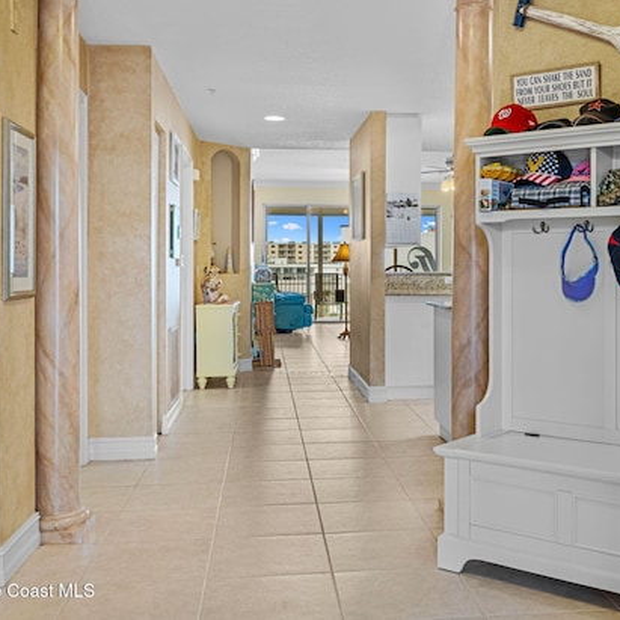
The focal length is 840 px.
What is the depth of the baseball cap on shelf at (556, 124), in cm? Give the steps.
Edge pixels: (536, 126), (572, 122)
True span ≈ 14.0 cm
Span in the image = √((572 − 536)² + (126 − 122)²) = 36 px
Distance from the camera = focal length × true span / span in the image = 840 × 14.0 / 36 = 326.7 cm
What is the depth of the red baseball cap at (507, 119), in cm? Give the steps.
Edge pixels: (485, 131), (537, 125)
True span ≈ 21.2 cm
Span in the image = √((537 − 485)² + (131 − 125)²) = 52 px
Distance from the camera = focal length × true span / span in the image = 840 × 21.2 / 52 = 342.5 cm
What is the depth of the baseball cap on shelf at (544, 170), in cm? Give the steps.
Edge pixels: (515, 183), (572, 167)
True span ≈ 23.4 cm
Span in the image = √((572 − 515)² + (183 − 167)²) = 59 px
Distance from the camera = focal length × true span / span in the image = 840 × 23.4 / 59 = 333.2 cm
